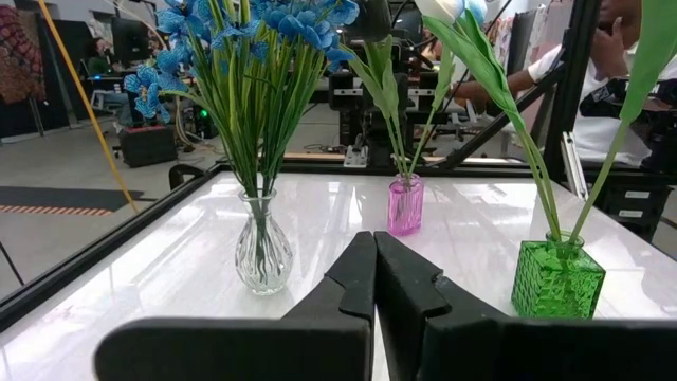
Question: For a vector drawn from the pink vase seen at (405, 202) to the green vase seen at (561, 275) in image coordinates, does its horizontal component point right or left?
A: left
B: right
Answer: B

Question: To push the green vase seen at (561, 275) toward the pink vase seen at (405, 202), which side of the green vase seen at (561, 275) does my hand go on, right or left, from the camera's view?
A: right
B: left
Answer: A

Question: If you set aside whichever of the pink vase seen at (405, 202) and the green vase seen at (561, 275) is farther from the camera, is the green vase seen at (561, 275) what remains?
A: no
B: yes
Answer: B

